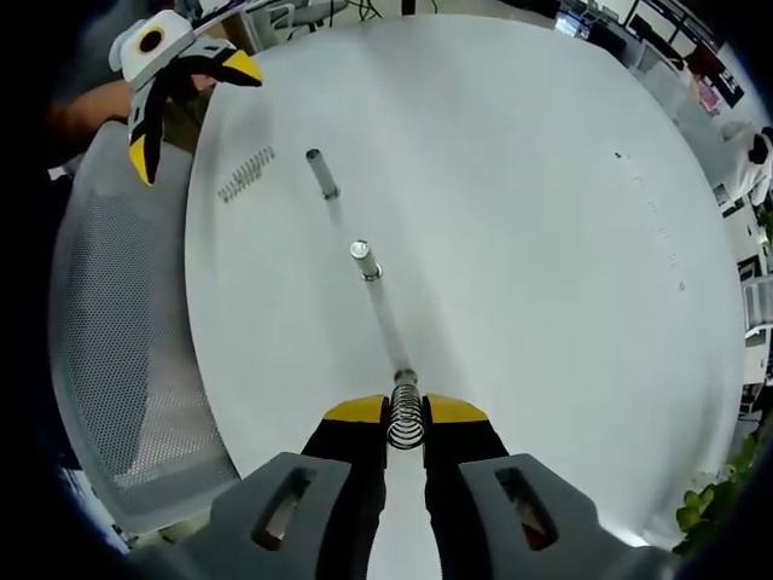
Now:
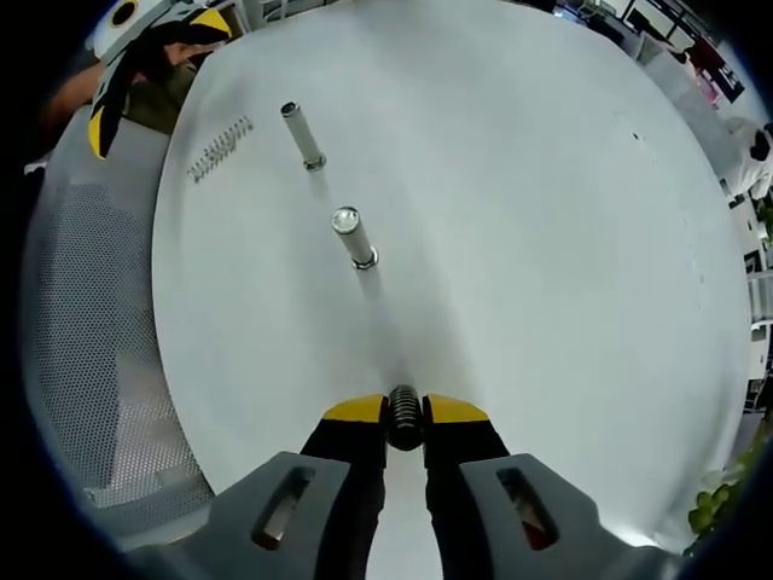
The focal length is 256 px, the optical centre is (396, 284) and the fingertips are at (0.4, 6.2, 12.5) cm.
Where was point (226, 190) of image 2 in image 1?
[255, 213]
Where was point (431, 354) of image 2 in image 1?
[432, 357]
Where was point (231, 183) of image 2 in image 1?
[259, 206]
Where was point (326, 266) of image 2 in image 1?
[339, 281]
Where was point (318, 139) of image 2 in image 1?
[333, 174]
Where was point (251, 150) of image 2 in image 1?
[275, 177]
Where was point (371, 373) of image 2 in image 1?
[378, 371]
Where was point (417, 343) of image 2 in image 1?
[418, 347]
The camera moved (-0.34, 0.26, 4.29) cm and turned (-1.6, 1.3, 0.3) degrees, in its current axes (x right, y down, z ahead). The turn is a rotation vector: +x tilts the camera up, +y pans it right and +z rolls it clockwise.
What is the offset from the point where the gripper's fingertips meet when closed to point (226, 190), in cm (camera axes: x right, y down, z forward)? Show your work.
Same point in image 1: (255, 213)
Lens distortion: too large to triangulate
Depth by eye ≈ 16.5 cm
Right of the camera ≈ -14.0 cm
Down from the camera ≈ -7.7 cm
Offset = (right, down, depth) - fingertips = (-14.0, -7.7, 16.5) - (0.4, 6.2, 12.5) = (-14.4, -13.9, 4.0) cm
Would closing now pinch that exact spot? no
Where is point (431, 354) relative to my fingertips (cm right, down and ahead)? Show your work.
Same point in image 1: (432, 357)
Lens distortion: small
Corrected for the turn = (432, 357) rotated by (1.6, -1.3, -0.3) degrees = (426, 349)
Disparity in x = 426 - 431 = -5 px, too small to triangulate
Depth by eye ≈ 14.1 cm
Right of the camera ≈ 2.0 cm
Down from the camera ≈ 4.0 cm
Offset = (right, down, depth) - fingertips = (2.0, 4.0, 14.1) - (0.4, 6.2, 12.5) = (1.6, -2.2, 1.6) cm
Would closing now pinch that exact spot? no
